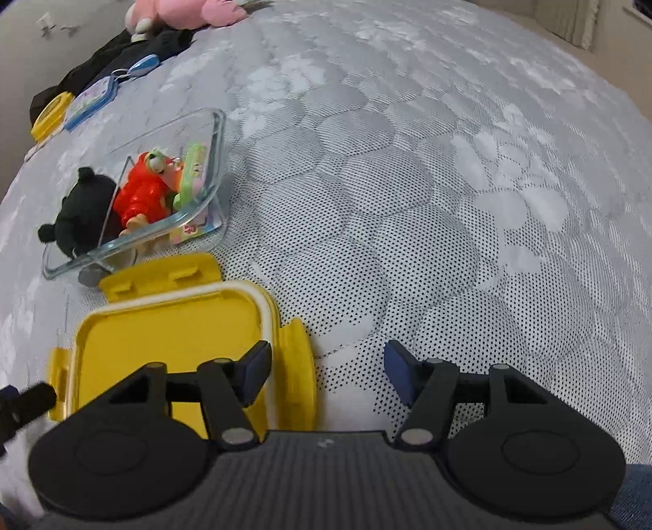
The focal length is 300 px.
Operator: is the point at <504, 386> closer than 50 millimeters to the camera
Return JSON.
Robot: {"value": false}
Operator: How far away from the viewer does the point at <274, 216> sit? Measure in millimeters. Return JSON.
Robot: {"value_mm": 229}
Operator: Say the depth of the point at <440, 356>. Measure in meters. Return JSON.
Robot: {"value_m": 0.158}
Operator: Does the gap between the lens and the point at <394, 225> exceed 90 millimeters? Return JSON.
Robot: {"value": true}
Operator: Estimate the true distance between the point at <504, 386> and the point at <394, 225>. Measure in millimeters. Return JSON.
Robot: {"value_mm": 156}
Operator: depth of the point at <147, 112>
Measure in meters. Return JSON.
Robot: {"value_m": 0.392}
